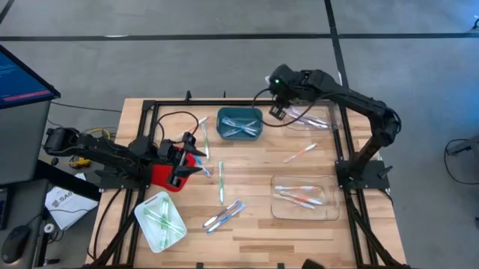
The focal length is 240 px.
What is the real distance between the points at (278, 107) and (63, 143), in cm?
69.0
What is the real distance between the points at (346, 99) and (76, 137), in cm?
82.9
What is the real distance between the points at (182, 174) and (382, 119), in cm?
60.1
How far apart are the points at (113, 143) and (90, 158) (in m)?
0.117
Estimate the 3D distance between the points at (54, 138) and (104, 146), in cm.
13.6
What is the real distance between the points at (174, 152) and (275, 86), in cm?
40.0
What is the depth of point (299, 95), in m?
0.730
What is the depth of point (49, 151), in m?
0.701
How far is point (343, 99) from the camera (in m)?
0.656
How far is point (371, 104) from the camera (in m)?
0.646
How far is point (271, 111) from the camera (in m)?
0.829
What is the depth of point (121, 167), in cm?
87.5
